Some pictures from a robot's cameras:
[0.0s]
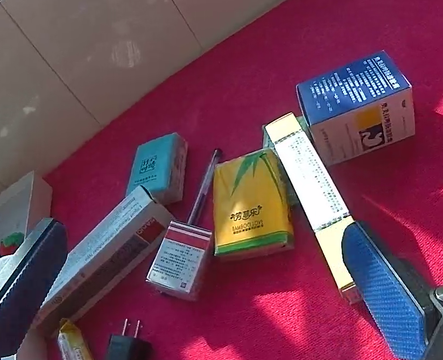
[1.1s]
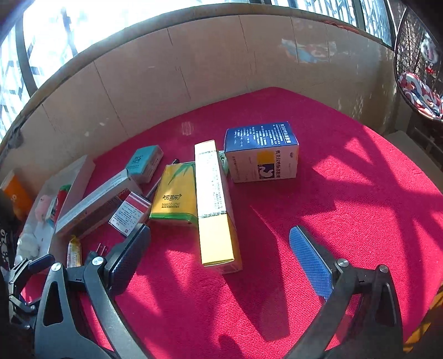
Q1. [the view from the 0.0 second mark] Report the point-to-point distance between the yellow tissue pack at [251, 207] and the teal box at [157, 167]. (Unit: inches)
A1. 4.7 inches

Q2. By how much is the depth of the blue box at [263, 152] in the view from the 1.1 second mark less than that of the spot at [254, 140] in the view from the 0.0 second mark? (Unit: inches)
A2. 5.4 inches

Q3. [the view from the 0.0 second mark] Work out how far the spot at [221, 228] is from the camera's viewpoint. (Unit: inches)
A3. 9.1 inches

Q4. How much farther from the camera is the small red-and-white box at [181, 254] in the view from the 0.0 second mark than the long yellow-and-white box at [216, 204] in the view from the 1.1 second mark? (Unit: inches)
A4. 4.1 inches

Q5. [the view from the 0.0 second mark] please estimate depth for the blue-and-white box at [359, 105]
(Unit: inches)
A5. 8.2 inches

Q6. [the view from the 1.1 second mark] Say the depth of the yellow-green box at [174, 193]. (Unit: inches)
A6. 7.1 inches

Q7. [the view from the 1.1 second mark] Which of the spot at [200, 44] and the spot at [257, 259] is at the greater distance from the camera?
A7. the spot at [200, 44]

